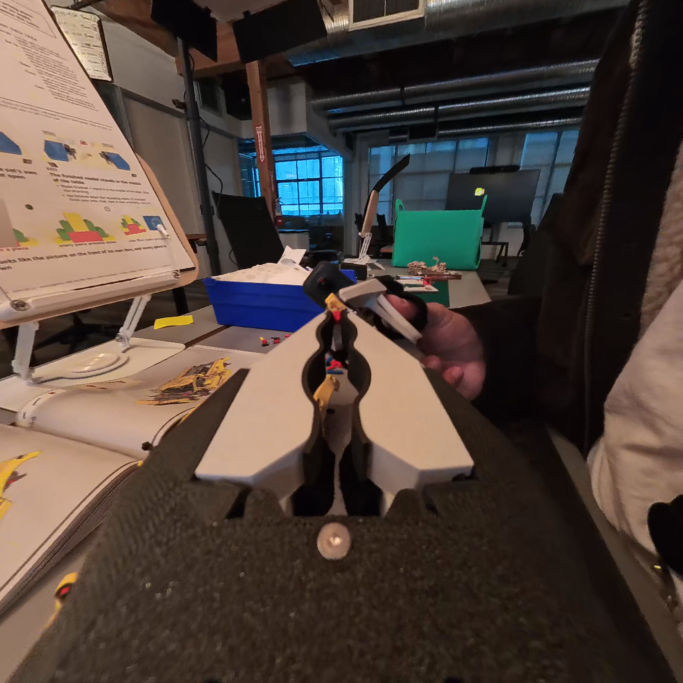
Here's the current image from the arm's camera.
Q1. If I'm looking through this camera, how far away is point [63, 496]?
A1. Somewhere near 215 mm.

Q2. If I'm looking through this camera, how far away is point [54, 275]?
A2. Depth: 335 mm.

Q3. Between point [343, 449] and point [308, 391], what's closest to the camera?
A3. point [308, 391]

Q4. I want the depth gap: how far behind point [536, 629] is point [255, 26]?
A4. By about 618 mm.

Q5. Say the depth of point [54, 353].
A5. Maybe 2048 mm.

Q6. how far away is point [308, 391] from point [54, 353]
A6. Estimated: 2832 mm.

